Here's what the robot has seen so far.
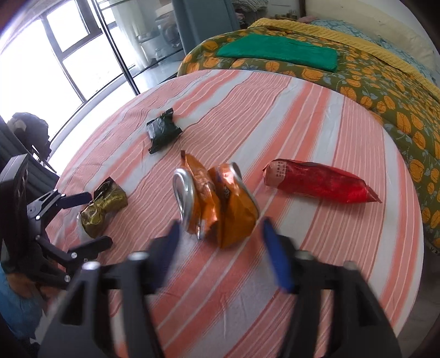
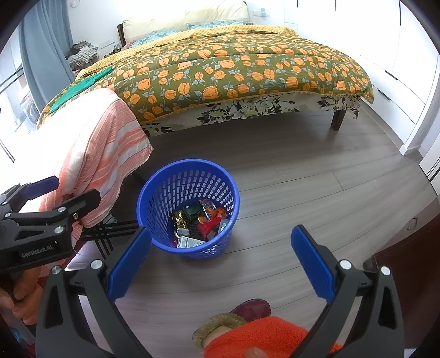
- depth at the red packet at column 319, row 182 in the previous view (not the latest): 13.1 centimetres
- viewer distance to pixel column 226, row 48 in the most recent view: 49.9 centimetres
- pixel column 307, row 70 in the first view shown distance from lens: 28.1 centimetres
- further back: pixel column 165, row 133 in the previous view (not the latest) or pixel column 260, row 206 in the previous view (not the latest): Pixel column 165, row 133 in the previous view (not the latest)
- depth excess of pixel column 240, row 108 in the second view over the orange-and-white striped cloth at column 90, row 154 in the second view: 43.1 centimetres
